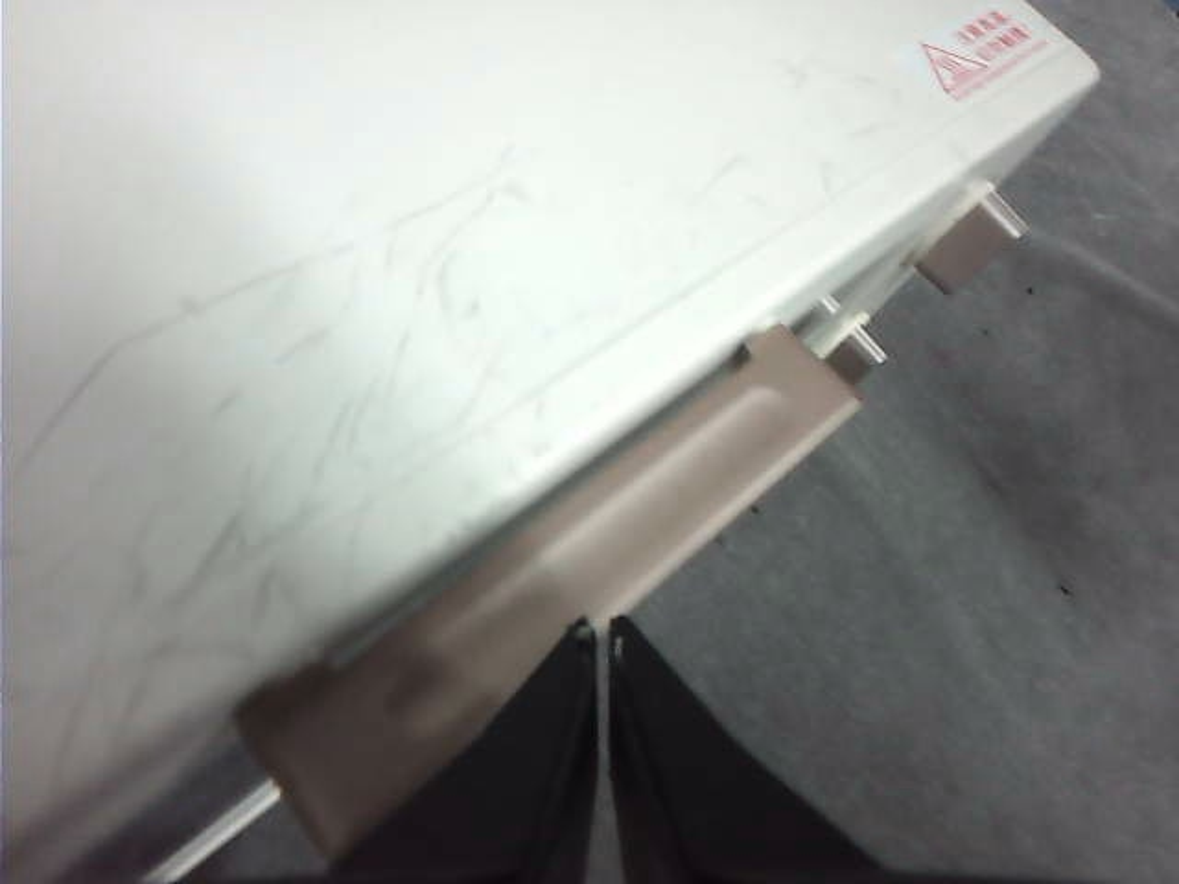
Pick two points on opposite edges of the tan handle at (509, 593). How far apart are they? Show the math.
Real size ≈ 13.2 cm
Edge pixels: (282, 787), (802, 344)
Size in pixels = √((802 - 282)² + (787 - 344)²) = 683 px
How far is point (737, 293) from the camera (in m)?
0.170
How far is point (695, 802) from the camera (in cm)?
7.4
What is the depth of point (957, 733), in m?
0.367
